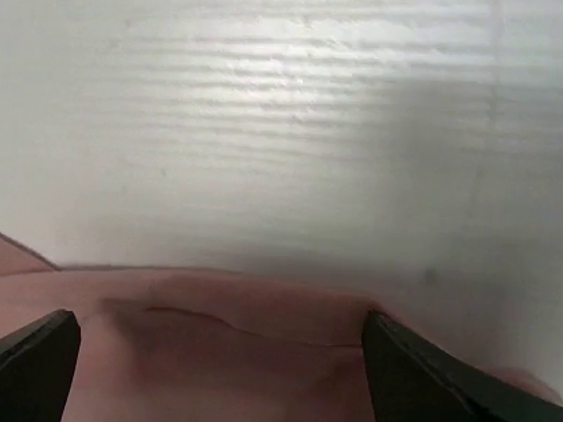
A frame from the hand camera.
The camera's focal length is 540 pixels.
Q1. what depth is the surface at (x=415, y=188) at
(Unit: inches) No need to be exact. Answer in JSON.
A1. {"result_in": 6}

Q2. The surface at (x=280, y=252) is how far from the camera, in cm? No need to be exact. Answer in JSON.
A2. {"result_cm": 16}

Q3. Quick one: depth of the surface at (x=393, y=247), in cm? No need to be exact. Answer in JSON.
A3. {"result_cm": 15}

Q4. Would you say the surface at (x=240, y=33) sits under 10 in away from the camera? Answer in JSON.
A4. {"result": true}

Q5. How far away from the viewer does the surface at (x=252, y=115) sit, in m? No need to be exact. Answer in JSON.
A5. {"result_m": 0.15}

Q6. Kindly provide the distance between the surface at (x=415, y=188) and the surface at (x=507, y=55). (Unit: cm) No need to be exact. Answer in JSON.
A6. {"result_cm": 4}

